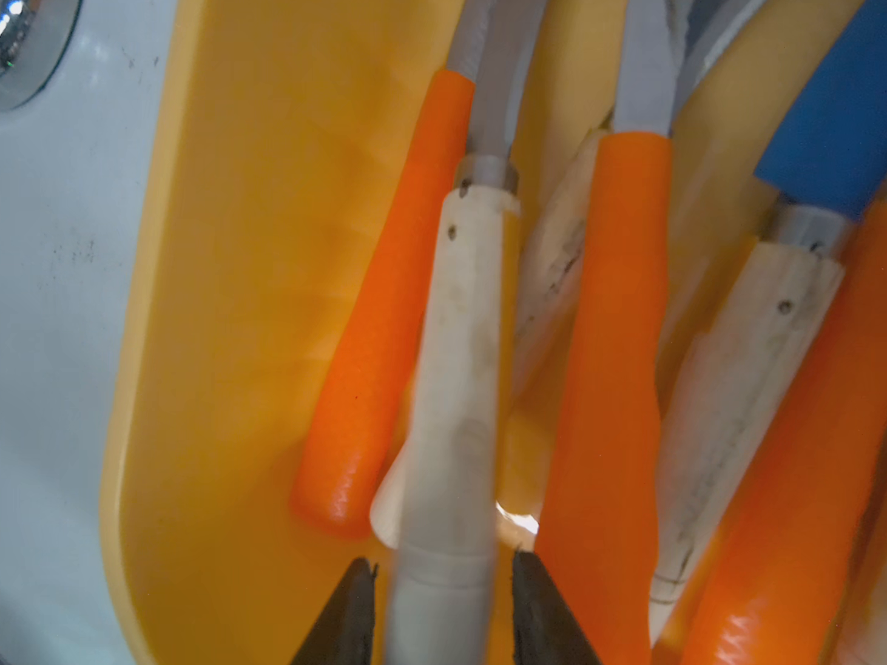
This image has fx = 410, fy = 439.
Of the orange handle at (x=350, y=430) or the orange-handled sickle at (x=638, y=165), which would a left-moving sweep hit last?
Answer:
the orange handle
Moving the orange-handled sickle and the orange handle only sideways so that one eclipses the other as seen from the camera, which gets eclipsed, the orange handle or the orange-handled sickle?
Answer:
the orange handle
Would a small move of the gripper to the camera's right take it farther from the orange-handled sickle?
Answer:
no
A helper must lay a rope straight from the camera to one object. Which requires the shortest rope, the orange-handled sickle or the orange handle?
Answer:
the orange-handled sickle
